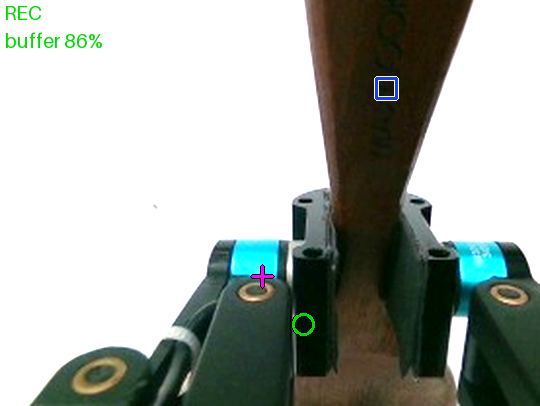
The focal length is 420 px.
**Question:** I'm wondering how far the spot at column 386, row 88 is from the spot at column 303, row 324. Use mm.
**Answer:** ~44 millimetres

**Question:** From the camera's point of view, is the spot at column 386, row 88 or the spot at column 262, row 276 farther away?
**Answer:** the spot at column 262, row 276

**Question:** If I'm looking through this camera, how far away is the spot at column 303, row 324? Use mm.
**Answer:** ~76 millimetres

